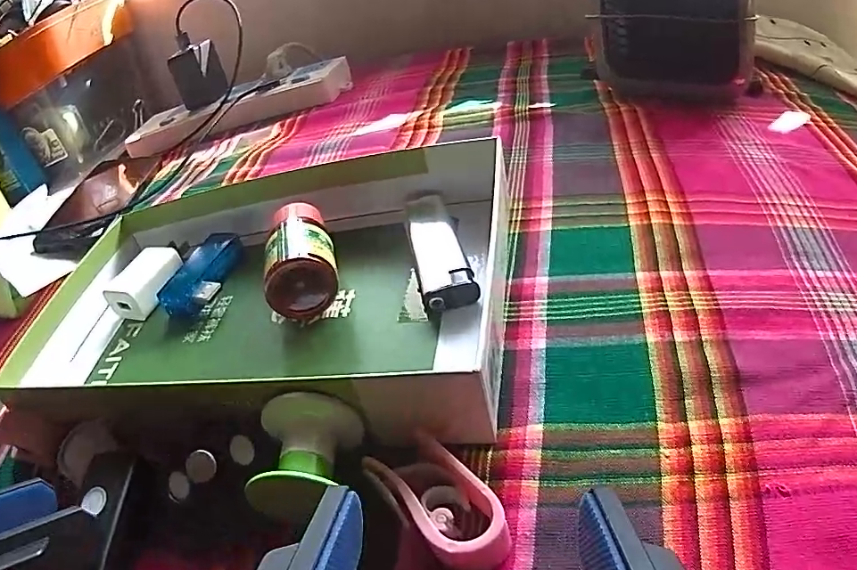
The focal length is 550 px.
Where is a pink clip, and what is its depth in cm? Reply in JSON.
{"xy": [435, 498], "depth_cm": 15.1}
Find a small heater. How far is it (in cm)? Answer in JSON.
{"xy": [673, 16], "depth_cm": 28.9}
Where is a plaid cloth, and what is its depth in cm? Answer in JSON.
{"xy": [762, 329], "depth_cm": 18.4}
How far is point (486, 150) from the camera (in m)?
0.248
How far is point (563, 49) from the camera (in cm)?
45.3
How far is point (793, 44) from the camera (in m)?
0.369
